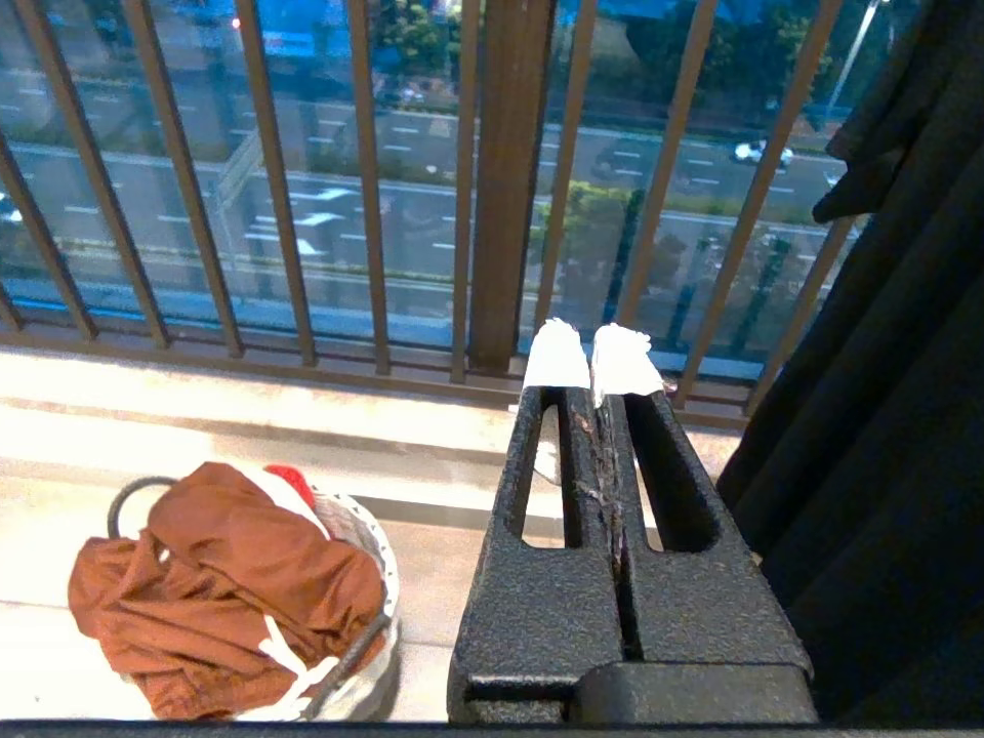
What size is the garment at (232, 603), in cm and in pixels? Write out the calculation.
Real size ~ 28.0 cm
Edges: (159, 500), (290, 685)
Size in the image = sqrt((290 - 159)**2 + (685 - 500)**2) = 227 px
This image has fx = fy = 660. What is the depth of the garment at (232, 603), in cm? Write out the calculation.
Depth = focal length * real size / size in the image = 660 * 28.0 / 227 = 81.4 cm
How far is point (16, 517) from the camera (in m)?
1.272
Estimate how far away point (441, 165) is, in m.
0.906
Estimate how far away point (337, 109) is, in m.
0.854
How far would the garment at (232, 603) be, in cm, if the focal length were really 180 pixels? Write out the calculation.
Depth = focal length * real size / size in the image = 180 * 28.0 / 227 = 22.2 cm
